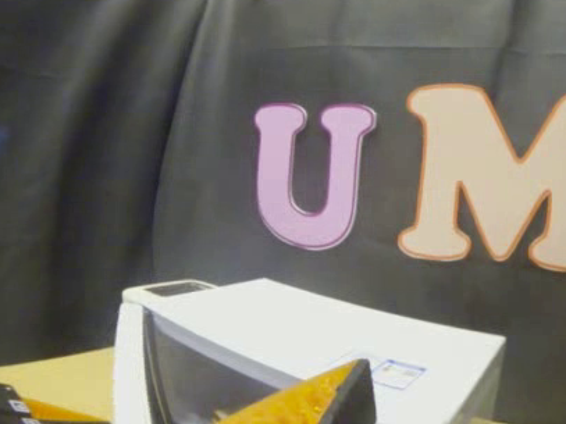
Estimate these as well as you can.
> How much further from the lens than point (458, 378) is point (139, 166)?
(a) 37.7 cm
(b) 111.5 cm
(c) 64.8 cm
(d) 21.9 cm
(c) 64.8 cm
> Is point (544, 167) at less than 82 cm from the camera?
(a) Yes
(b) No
(a) Yes
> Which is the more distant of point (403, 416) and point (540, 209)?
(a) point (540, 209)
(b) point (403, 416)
(a) point (540, 209)
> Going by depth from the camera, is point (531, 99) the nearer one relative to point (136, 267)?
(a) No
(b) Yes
(b) Yes
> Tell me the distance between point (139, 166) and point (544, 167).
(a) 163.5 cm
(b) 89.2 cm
(b) 89.2 cm
